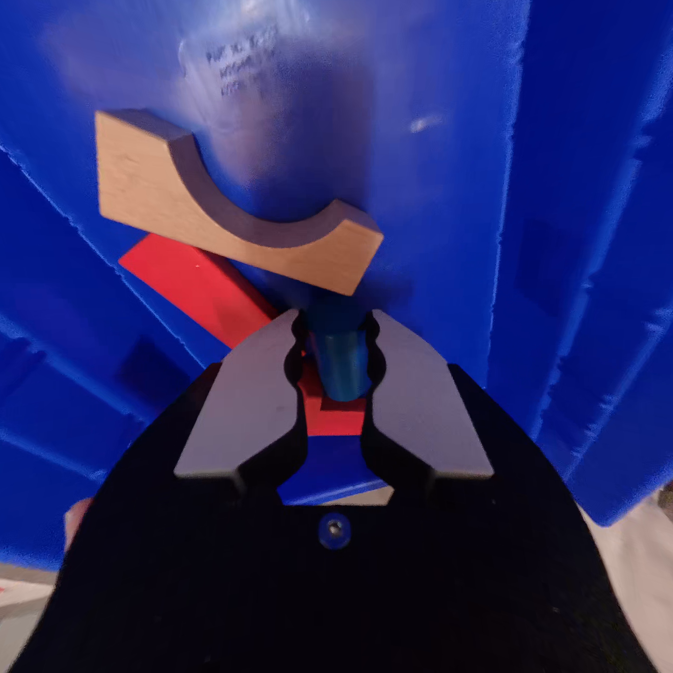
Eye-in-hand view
> Is the small red block near (337, 419) or is the curved wooden block near (204, 222) the farther one from the camera?
(1) the curved wooden block (2) the small red block
2
> What's the distance from my viewpoint to the long red block near (196, 287)?
(1) 5in (2) 7in
1
> What's the spatial distance between the curved wooden block near (204, 222) and the small red block near (337, 419)?
(1) 6in (2) 3in
1
> Which lies at the greater depth: the blue bin near (582, 255) or point (111, 26)?
(1) point (111, 26) (2) the blue bin near (582, 255)
2
> Can you tell how far the teal cylinder near (340, 367) is from the camera?
(1) 9in (2) 6in (3) 2in (4) 4in
2
